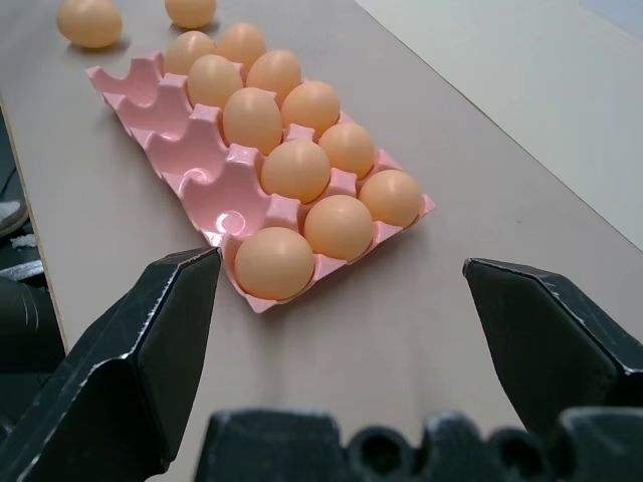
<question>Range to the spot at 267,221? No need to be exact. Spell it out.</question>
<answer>Twenty-two centimetres.</answer>
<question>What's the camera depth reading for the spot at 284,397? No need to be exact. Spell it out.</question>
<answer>Nineteen centimetres.</answer>
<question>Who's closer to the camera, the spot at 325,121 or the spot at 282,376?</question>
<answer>The spot at 282,376.</answer>
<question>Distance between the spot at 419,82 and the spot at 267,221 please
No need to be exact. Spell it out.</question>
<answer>Twenty-six centimetres.</answer>
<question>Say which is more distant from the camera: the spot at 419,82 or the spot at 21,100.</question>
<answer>The spot at 419,82.</answer>
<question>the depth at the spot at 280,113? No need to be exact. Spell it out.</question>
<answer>Twenty-eight centimetres.</answer>
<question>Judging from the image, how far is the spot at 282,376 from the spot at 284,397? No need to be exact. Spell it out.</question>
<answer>One centimetre.</answer>
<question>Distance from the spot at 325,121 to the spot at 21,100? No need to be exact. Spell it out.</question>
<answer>Twenty-three centimetres.</answer>
